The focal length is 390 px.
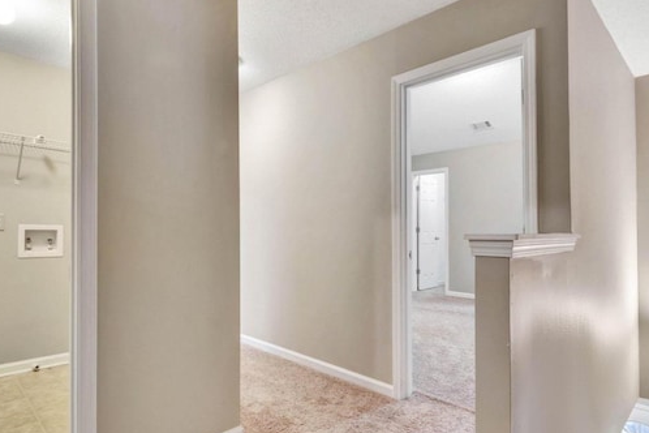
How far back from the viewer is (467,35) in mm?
2246

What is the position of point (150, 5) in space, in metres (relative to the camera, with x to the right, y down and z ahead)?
(-0.77, -0.93, 1.77)

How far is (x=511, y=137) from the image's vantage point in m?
5.62

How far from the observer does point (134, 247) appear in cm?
168

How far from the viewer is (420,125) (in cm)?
512

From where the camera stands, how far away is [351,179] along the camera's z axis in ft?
9.26

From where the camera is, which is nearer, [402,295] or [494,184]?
[402,295]

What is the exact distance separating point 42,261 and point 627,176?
4883 mm

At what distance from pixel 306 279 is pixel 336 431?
4.11 feet

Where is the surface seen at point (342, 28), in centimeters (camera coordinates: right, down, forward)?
(12, -125, 260)

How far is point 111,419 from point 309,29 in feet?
7.99

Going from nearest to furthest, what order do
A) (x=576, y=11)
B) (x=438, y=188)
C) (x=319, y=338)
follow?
(x=576, y=11) < (x=319, y=338) < (x=438, y=188)

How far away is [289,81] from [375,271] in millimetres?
1804

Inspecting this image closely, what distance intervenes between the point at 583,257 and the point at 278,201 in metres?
2.29

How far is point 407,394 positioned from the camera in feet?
8.09

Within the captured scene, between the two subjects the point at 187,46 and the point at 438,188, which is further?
the point at 438,188

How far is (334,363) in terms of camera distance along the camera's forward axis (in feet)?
9.35

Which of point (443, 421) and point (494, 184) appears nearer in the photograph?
point (443, 421)

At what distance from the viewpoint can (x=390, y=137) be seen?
102 inches

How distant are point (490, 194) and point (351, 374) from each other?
4350 millimetres

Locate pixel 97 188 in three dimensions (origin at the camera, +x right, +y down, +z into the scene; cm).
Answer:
(-90, -11, 157)

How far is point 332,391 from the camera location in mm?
2560

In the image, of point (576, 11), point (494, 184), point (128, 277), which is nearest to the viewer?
point (128, 277)
